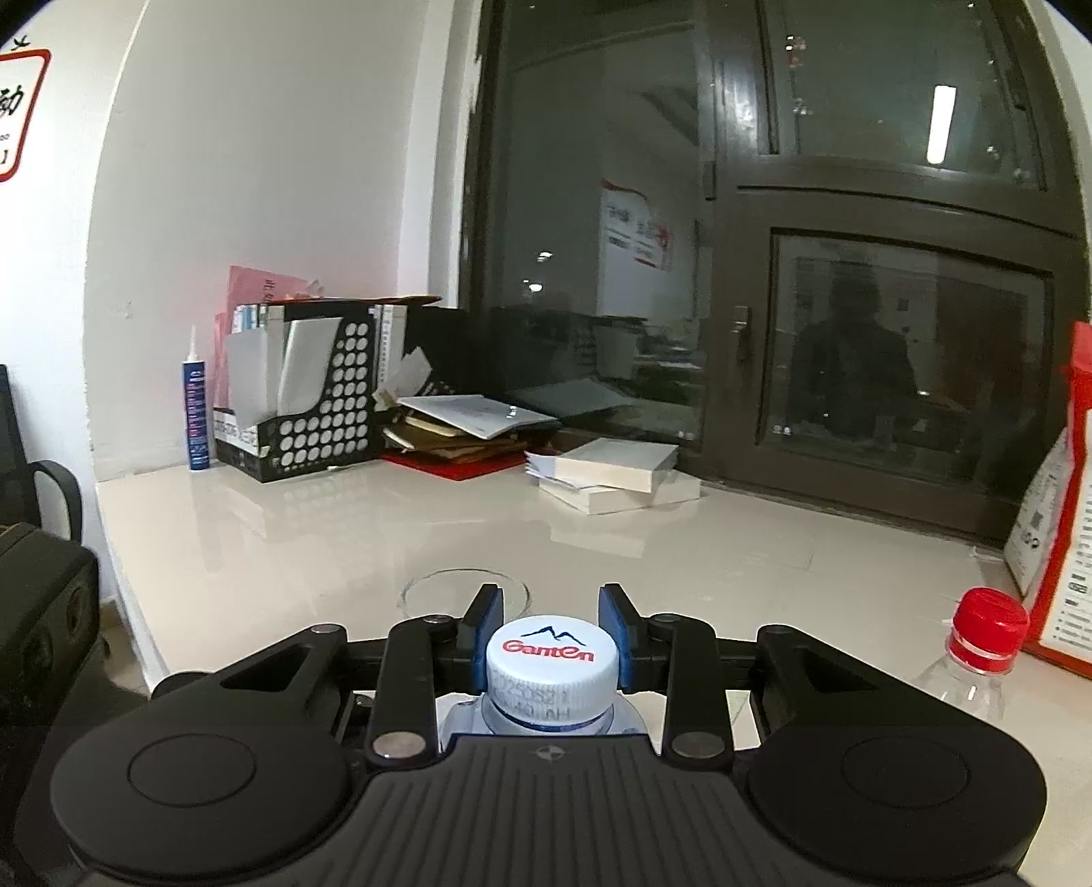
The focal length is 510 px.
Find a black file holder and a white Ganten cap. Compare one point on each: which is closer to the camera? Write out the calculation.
Black file holder: at (314, 396), depth ~ 84.5 cm
White Ganten cap: at (551, 659), depth ~ 9.5 cm
Compare the depths: 9.5 < 84.5
Answer: white Ganten cap
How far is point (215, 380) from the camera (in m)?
0.856
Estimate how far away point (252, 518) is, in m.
0.638
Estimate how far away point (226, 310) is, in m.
0.841
